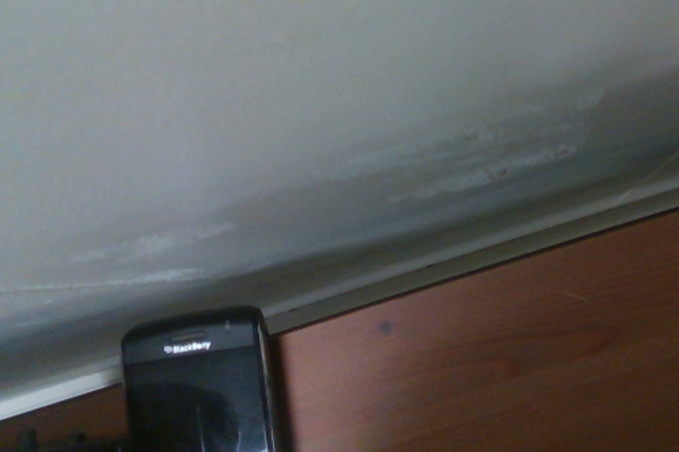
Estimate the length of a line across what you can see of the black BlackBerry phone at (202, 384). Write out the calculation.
Actual size ≈ 5.5 cm
Endpoints: (124, 392), (268, 378)
Size in the image = √((268 - 124)² + (392 - 378)²) = 145 px
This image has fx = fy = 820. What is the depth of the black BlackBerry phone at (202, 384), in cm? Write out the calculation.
Distance = focal length × actual size / size in the image = 820 × 5.5 / 145 = 31.1 cm
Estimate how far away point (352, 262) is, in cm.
33.7
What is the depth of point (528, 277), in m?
0.323
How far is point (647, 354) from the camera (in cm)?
31.5
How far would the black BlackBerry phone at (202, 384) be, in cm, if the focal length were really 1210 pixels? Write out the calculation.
Distance = focal length × actual size / size in the image = 1210 × 5.5 / 145 = 45.9 cm
